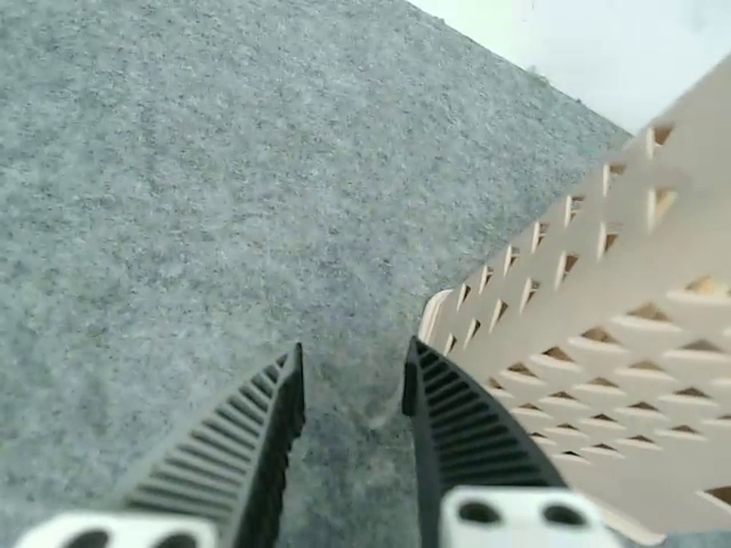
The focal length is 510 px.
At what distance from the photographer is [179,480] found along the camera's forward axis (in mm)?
86

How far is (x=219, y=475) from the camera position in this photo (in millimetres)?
87

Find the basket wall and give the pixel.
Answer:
(594, 321)

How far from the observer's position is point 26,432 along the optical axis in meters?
0.189

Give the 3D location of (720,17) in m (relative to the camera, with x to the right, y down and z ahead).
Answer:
(0.269, -0.197, 0.383)

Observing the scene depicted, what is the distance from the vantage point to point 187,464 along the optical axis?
0.089m

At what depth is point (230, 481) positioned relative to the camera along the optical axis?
0.283ft

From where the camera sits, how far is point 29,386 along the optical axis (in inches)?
7.84

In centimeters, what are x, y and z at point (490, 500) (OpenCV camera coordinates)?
(1.9, 3.2, 7.6)

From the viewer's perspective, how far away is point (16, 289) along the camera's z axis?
22.0cm

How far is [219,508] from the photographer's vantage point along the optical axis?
0.080m
